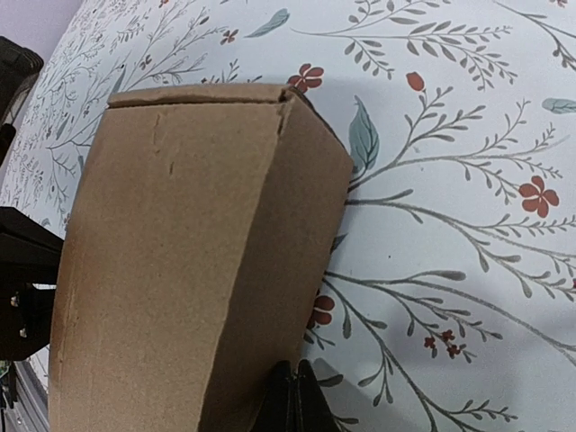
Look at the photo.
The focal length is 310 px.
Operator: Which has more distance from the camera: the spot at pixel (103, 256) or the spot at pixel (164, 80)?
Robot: The spot at pixel (164, 80)
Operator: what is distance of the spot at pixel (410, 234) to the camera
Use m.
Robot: Around 0.096 meters
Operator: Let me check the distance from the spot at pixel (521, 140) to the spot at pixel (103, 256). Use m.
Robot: Around 0.146 meters
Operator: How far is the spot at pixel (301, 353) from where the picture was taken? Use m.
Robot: Around 0.102 meters
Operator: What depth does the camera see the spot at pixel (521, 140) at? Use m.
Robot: Around 0.083 meters
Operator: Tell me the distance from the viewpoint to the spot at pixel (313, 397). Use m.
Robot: Around 0.069 meters
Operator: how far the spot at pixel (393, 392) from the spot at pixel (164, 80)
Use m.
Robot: Around 0.208 meters
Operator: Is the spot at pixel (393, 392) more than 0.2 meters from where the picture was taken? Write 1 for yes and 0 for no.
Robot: 0
